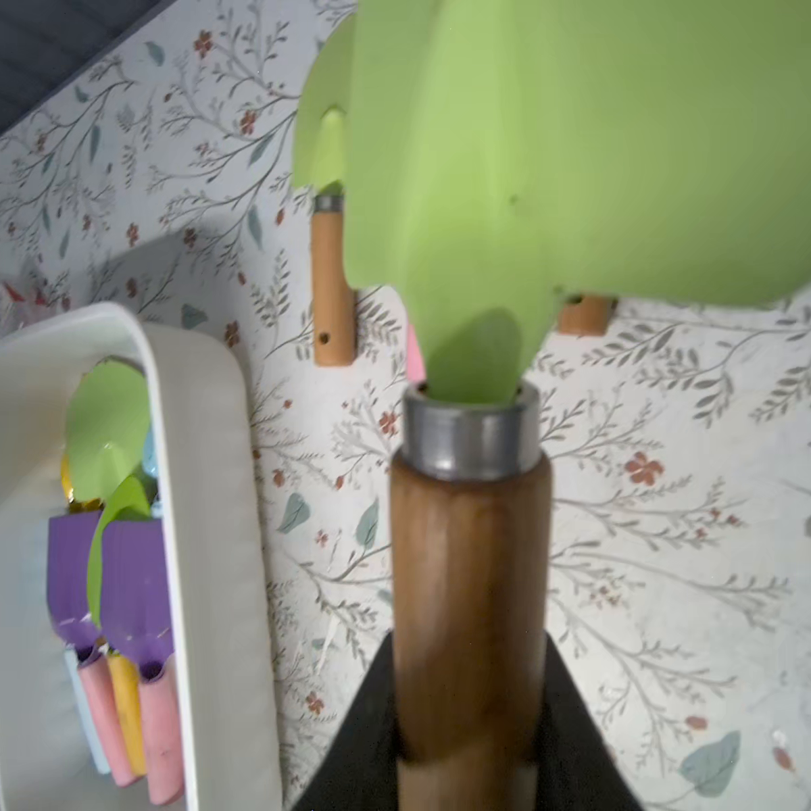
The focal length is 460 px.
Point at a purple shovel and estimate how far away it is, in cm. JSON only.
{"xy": [67, 528], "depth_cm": 33.9}
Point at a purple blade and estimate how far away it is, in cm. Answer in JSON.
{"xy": [135, 578], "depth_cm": 30.1}
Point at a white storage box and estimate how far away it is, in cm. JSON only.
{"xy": [31, 370], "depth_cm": 34.6}
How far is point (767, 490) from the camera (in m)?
0.18
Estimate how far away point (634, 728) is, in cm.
20.6
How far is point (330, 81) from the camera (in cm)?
26.2
